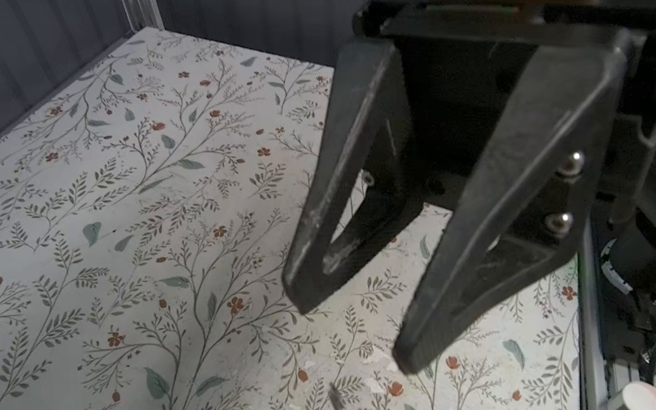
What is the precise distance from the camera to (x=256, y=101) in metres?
0.605

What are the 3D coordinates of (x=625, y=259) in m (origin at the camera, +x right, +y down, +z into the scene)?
(0.281, 0.049, 0.366)

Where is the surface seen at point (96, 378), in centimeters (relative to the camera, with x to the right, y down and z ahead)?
(-19.4, 13.8, 34.2)

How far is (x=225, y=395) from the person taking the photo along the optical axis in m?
0.331

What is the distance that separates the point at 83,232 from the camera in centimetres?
45.0

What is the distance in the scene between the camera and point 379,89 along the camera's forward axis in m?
0.130

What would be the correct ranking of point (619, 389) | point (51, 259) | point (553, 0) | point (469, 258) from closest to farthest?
point (469, 258), point (553, 0), point (619, 389), point (51, 259)

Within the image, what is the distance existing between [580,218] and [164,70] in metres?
0.654

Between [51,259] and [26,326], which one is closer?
[26,326]

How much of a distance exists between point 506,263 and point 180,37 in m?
0.718

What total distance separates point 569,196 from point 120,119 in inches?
23.02

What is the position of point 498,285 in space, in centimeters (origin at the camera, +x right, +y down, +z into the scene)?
(5.1, 2.3, 11.7)

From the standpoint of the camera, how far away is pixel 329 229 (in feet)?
0.400

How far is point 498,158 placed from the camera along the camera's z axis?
0.100 m

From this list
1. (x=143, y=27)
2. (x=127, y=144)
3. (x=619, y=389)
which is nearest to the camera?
(x=619, y=389)

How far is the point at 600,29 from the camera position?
0.347 ft

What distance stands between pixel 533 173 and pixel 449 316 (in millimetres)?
39

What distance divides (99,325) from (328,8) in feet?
1.719

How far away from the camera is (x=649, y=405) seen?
0.291 m

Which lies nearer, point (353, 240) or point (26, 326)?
point (353, 240)

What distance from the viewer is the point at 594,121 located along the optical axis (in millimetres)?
101

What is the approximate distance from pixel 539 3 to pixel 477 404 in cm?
29.6

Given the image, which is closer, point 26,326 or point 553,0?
point 553,0
